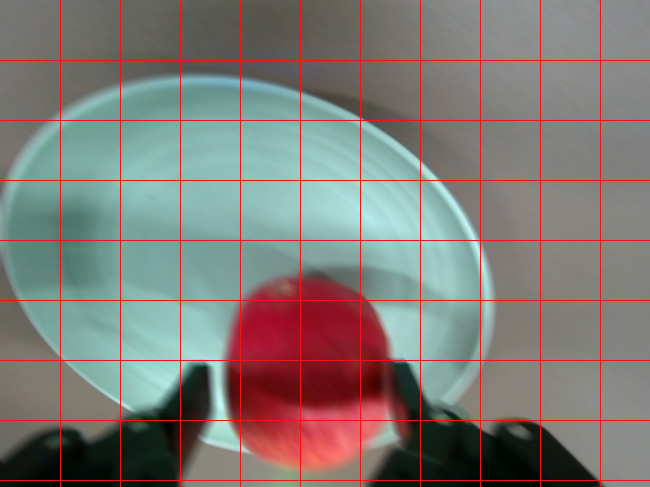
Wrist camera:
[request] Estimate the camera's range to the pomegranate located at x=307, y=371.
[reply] Roughly 5.2 inches from the viewpoint.
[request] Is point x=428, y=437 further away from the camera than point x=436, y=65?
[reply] no
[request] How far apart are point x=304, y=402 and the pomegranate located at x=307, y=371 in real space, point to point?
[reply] I get 0.4 inches.
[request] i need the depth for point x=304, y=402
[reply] Point x=304, y=402 sits about 5.1 inches away.
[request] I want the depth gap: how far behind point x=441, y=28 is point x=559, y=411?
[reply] Point x=559, y=411 sits 3.7 inches further back.
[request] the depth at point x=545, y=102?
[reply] Point x=545, y=102 sits about 5.5 inches away.
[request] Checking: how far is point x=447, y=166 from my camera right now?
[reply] Close to 6.1 inches.
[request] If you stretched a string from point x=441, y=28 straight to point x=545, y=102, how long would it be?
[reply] They're about 1.8 inches apart.
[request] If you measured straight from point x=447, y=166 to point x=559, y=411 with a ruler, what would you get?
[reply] Around 6.6 inches, point to point.
